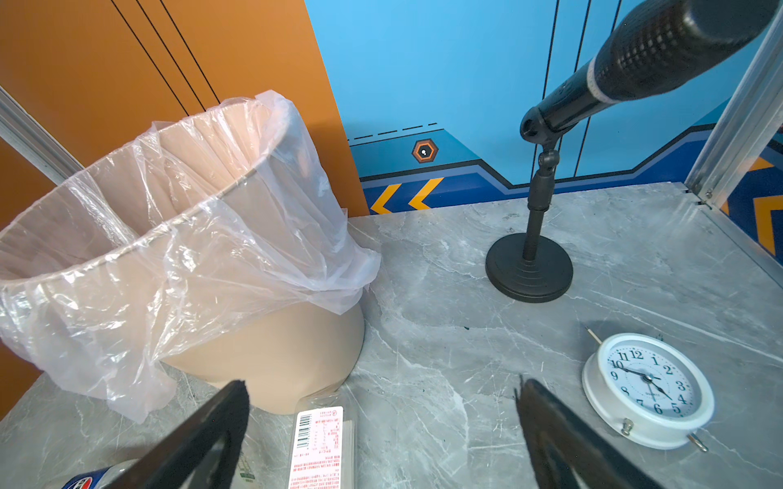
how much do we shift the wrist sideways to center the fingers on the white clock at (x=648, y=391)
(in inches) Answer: About 9.7 in right, I think.
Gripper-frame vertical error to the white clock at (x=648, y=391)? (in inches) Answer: It's 5.7 in down in the gripper's frame.
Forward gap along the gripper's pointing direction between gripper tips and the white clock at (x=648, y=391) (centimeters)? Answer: Looks like 10.1 cm.
